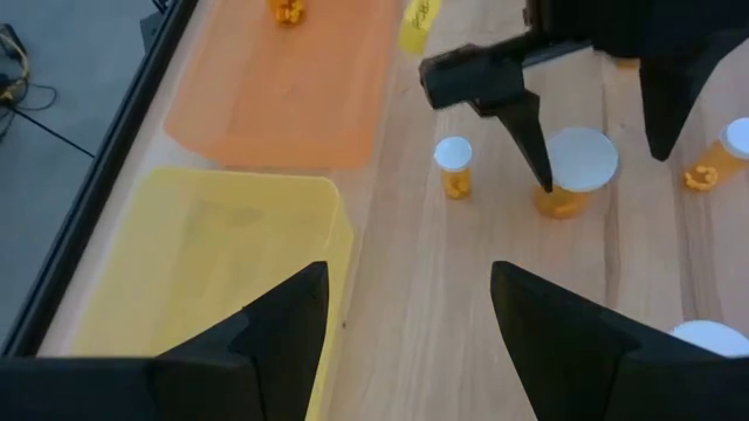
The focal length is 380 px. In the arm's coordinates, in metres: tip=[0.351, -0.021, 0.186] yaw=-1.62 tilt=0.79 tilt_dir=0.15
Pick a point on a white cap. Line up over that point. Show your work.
White cap: pixel (583, 156)
Where the gripper would land: (443, 343)
Error right in the image ≈ 0.100 m
Error up in the image ≈ 0.106 m
Image right, in the arm's axes = (cos(yaw), sin(yaw)) = (cos(-1.62), sin(-1.62)) = (-0.049, -0.999)
Image up, in the arm's axes = (-sin(yaw), cos(yaw)) = (0.999, -0.049)
Move = error right × image right + error up × image up = 0.100 × (-0.049, -0.999) + 0.106 × (0.999, -0.049) = (0.101, -0.105) m
New position = tip + move = (0.351, -0.021) + (0.101, -0.105) = (0.452, -0.126) m
Distance to move = √(0.101² + (-0.105)²) = 0.146 m
Lined up to begin with (within 0.02 m)? 0.146 ≥ 0.02, so no
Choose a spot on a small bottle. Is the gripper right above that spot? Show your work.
Small bottle: pixel (453, 152)
Where the gripper would land: (443, 343)
Error right in the image ≈ 0.019 m
Error up in the image ≈ 0.123 m
Image right, in the arm's axes = (cos(yaw), sin(yaw)) = (cos(-1.62), sin(-1.62)) = (-0.049, -0.999)
Image up, in the arm's axes = (-sin(yaw), cos(yaw)) = (0.999, -0.049)
Move = error right × image right + error up × image up = 0.019 × (-0.049, -0.999) + 0.123 × (0.999, -0.049) = (0.122, -0.025) m
New position = tip + move = (0.351, -0.021) + (0.122, -0.025) = (0.473, -0.046) m
Distance to move = √(0.122² + (-0.025)²) = 0.125 m
Lined up (within 0.02 m)? 0.125 ≥ 0.02, so no
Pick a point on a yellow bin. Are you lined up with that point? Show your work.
Yellow bin: pixel (225, 232)
Where the gripper would land: (443, 343)
Error right in the image ≈ -0.198 m
Error up in the image ≈ 0.104 m
Image right, in the arm's axes = (cos(yaw), sin(yaw)) = (cos(-1.62), sin(-1.62)) = (-0.049, -0.999)
Image up, in the arm's axes = (-sin(yaw), cos(yaw)) = (0.999, -0.049)
Move = error right × image right + error up × image up = -0.198 × (-0.049, -0.999) + 0.104 × (0.999, -0.049) = (0.114, 0.193) m
New position = tip + move = (0.351, -0.021) + (0.114, 0.193) = (0.465, 0.172) m
Distance to move = √(0.114² + 0.193²) = 0.224 m
Lined up (within 0.02 m)? 0.224 ≥ 0.02, so no
